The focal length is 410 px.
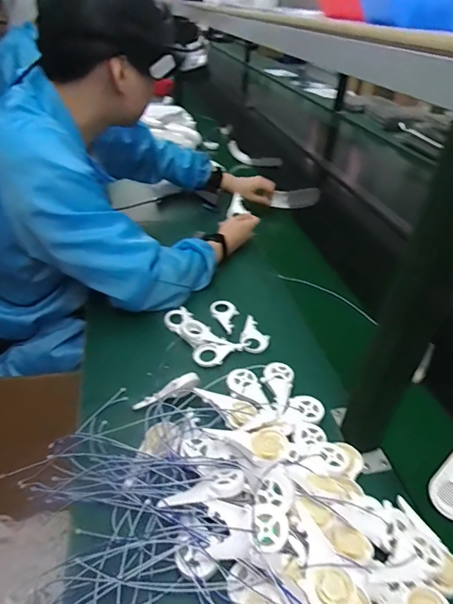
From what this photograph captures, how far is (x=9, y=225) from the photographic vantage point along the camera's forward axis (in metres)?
0.630

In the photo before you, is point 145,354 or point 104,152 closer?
point 145,354

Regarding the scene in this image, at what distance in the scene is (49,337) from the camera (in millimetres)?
836

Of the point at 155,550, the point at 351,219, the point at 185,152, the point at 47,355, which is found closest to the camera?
the point at 155,550

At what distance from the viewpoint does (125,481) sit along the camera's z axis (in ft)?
1.541

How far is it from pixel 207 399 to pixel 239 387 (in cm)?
5.8

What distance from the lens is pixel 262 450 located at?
45.7 centimetres

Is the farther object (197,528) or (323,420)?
(323,420)

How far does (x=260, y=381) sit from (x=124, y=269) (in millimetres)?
279

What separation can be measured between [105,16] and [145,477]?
0.661m

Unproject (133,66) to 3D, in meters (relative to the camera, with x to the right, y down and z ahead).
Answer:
(-0.165, -0.417, 0.723)

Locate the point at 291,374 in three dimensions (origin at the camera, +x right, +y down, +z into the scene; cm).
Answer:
(9.9, 11.1, 62.0)

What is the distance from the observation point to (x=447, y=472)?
0.505 meters

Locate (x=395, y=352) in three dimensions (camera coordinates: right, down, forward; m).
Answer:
(0.182, 0.054, 0.436)

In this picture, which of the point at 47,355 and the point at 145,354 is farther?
the point at 47,355

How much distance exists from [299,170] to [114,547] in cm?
228.1

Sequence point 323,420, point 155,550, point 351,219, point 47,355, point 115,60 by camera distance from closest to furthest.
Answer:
point 155,550
point 323,420
point 115,60
point 47,355
point 351,219

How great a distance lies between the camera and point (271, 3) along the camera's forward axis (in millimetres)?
1419

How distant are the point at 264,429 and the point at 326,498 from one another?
104mm

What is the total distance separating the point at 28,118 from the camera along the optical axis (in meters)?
0.625

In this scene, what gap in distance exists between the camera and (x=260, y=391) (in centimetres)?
59.6

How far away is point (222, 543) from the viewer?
1.312 ft

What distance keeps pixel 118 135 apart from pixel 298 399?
66.3 centimetres
